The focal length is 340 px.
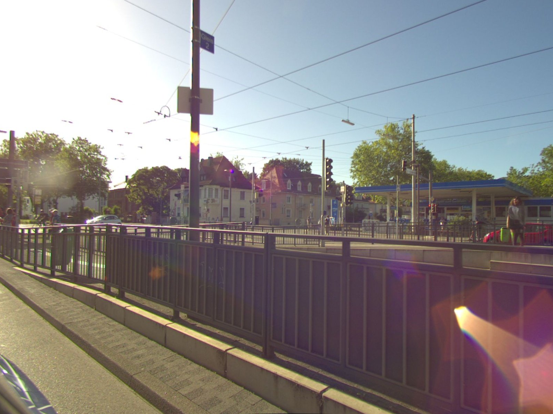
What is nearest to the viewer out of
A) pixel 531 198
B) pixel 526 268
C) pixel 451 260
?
pixel 526 268

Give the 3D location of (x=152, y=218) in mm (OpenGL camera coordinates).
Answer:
(-26132, -2305, -73952)

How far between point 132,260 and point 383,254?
27.5 ft

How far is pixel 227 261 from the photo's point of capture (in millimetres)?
11348

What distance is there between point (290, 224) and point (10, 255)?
69801 mm

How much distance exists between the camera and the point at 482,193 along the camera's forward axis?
4016 centimetres

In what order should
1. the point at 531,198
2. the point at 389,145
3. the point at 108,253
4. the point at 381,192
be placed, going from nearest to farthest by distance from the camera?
the point at 108,253 → the point at 381,192 → the point at 531,198 → the point at 389,145

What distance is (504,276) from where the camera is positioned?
8.51 metres

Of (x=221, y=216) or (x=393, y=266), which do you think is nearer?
(x=393, y=266)

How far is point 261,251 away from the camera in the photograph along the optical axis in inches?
581

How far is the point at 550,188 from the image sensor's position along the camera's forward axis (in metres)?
67.5

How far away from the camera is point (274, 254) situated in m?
13.9

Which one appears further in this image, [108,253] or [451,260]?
[108,253]

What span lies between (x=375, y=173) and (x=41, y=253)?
162ft

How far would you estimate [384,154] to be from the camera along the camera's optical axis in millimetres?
54862

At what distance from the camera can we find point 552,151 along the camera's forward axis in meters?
67.6

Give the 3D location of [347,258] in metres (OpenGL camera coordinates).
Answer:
(2.55, -1.82, -12.35)

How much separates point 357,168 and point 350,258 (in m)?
44.7

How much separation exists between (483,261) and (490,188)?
92.9 feet

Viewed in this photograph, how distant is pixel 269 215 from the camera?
79.0m

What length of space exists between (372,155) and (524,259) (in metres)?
51.8

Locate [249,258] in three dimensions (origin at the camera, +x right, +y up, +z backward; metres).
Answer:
(-0.92, -1.75, -11.95)

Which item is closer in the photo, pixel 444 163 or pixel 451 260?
pixel 451 260
